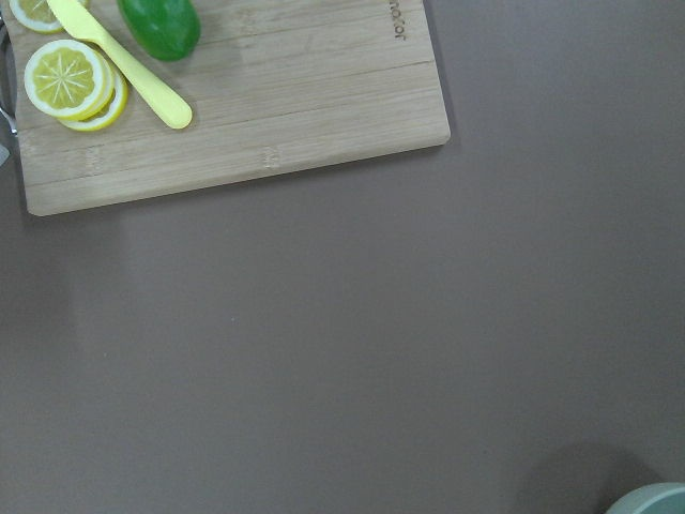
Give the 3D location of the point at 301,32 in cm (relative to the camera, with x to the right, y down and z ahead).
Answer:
(-3.3, -17.9, 39.1)

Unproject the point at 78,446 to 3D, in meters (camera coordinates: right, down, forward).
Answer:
(-0.196, 0.138, 0.368)

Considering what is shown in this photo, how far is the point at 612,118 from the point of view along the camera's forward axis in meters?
0.42

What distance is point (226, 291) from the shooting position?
0.39m

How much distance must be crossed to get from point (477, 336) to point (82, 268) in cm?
31.1

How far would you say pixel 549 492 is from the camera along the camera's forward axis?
386 mm

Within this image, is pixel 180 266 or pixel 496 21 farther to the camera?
pixel 496 21

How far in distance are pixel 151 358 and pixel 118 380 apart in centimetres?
2.9

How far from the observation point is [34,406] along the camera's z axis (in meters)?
0.37

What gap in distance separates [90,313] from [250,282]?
12.3cm

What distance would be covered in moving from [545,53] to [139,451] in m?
0.46

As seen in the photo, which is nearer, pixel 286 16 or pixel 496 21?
pixel 286 16

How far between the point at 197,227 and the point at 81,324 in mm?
113

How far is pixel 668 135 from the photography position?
421mm

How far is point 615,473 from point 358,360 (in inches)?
8.76

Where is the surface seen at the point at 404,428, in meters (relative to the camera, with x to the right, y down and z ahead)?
(0.047, 0.130, 0.384)

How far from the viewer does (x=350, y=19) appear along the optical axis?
15.53 inches

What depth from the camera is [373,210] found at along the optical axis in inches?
15.70

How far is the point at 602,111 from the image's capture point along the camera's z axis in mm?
419

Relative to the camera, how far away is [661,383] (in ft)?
1.31

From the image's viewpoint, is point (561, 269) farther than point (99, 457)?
Yes
